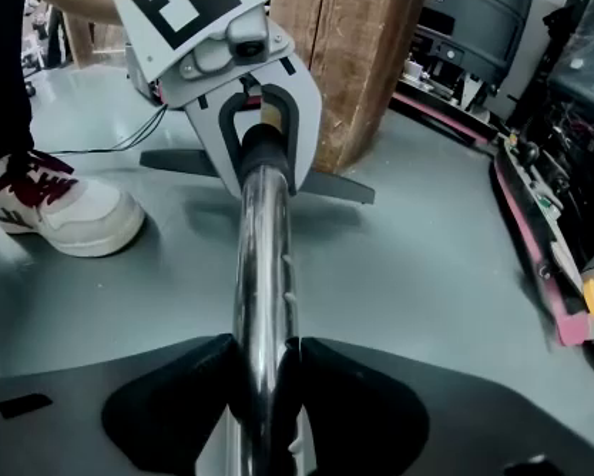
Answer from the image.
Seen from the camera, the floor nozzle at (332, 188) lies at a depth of 0.224 meters.
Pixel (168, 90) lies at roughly 0.125 meters from the camera.
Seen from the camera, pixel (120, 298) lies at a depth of 0.171 meters.
